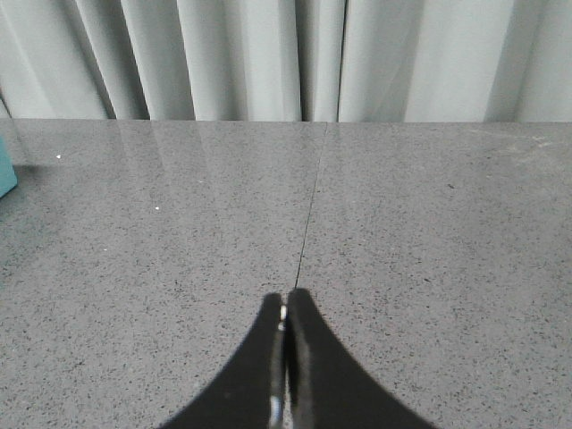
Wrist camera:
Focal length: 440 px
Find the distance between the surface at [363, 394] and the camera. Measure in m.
0.068 m
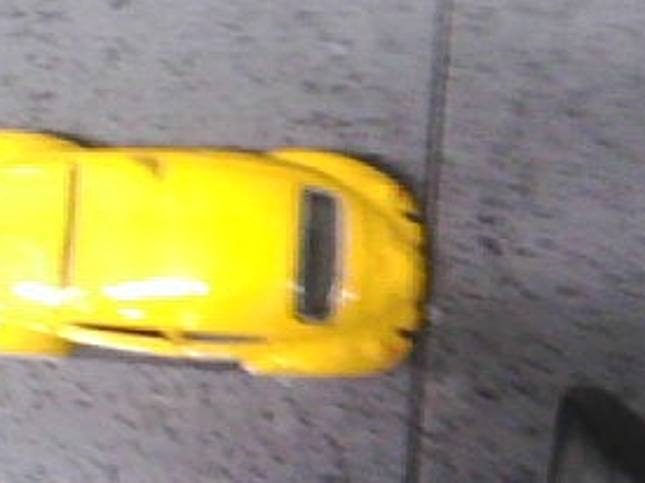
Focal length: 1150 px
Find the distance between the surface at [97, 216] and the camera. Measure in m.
0.224 m
